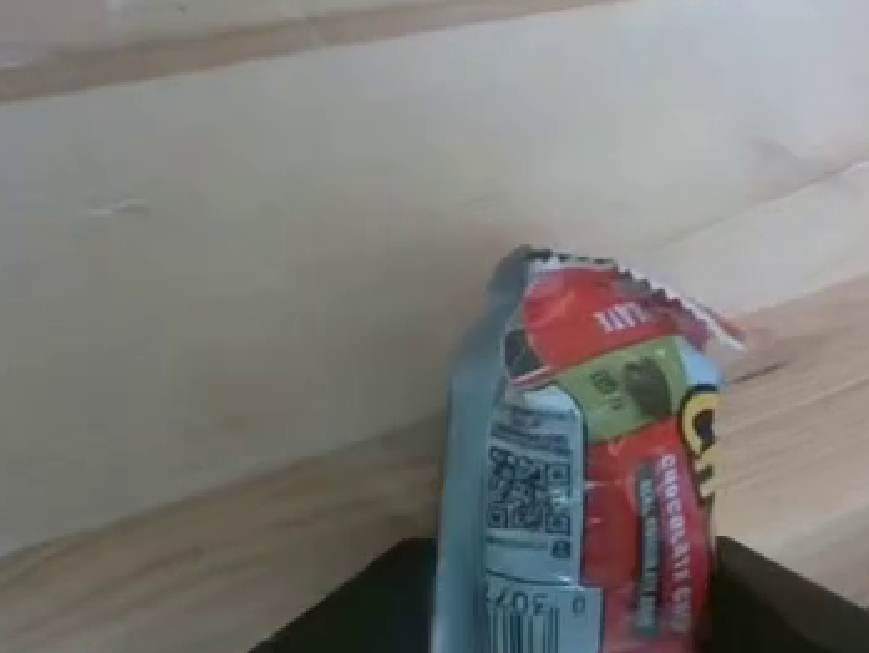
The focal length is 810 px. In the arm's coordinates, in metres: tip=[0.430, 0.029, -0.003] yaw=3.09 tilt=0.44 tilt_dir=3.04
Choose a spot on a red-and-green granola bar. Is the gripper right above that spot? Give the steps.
Red-and-green granola bar: at (591, 527)
Where the gripper would land: (566, 567)
Error right in the image ~ -0.009 m (measured in the arm's xy plane; from this camera angle, the point appears right of the landing spot)
Error up in the image ~ 0.017 m
Image right, in the arm's axes = (cos(yaw), sin(yaw)) = (cos(3.09), sin(3.09)) = (-0.999, 0.052)
Image up, in the arm's axes = (-sin(yaw), cos(yaw)) = (-0.052, -0.999)
Move = error right * image right + error up * image up = -0.009 * (-0.999, 0.052) + 0.017 * (-0.052, -0.999) = (0.008, -0.017) m
Target = tip + move = (0.430, 0.029) + (0.008, -0.017) = (0.438, 0.012) m
Distance to move = sqrt(0.008**2 + (-0.017)**2) = 0.019 m
Lined up (within 0.02 m)? 0.019 < 0.02, so yes
